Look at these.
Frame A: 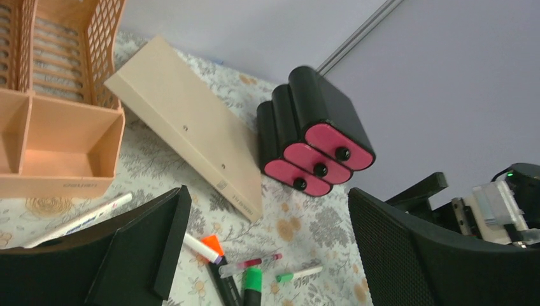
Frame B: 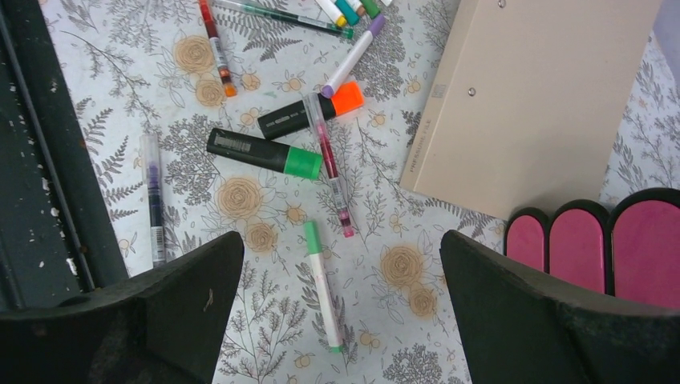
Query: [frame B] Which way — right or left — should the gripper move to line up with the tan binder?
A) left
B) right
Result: B) right
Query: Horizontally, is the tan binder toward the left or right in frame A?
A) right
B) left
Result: B) left
